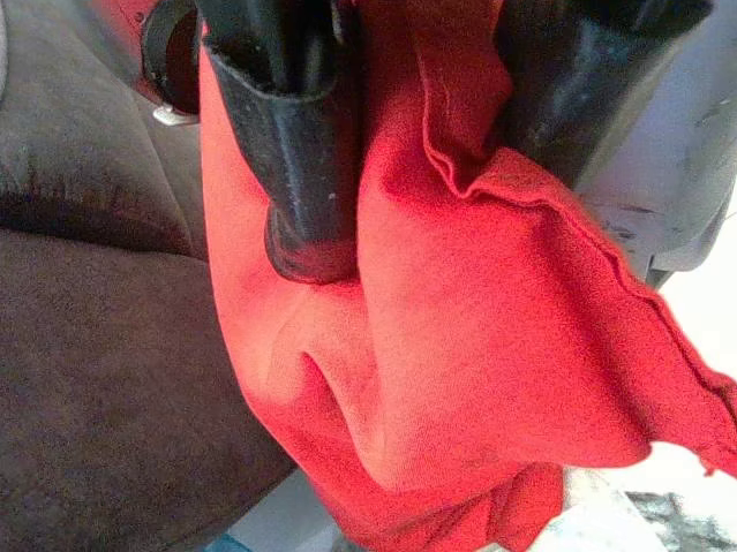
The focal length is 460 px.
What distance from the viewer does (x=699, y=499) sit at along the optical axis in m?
0.393

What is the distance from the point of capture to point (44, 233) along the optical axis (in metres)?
0.316

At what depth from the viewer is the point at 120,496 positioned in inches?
9.17

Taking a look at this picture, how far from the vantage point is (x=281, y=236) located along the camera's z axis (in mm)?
75

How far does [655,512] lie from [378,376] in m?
0.472

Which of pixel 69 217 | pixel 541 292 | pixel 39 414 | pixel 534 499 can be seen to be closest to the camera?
pixel 541 292

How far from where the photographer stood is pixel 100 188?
13.83 inches

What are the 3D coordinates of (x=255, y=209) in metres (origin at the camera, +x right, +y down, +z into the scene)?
(-0.028, -0.016, 0.111)

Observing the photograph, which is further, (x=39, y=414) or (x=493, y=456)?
(x=39, y=414)

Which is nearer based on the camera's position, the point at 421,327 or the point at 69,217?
the point at 421,327

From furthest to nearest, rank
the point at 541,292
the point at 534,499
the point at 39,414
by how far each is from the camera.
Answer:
the point at 534,499
the point at 39,414
the point at 541,292

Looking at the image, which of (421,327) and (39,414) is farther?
(39,414)

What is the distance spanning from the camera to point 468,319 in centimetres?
5.5

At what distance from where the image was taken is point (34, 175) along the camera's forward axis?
0.311 meters

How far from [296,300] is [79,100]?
41.5 cm

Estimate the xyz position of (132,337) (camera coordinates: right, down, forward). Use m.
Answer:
(-0.158, 0.041, 0.303)

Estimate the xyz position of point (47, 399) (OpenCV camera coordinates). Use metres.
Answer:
(-0.168, 0.065, 0.236)

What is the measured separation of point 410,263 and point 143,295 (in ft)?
1.083

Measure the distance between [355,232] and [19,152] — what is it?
34.5cm

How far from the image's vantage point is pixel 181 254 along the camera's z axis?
0.414 m

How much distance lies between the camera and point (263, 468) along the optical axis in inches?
12.75

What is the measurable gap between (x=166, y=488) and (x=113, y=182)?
9.53 inches
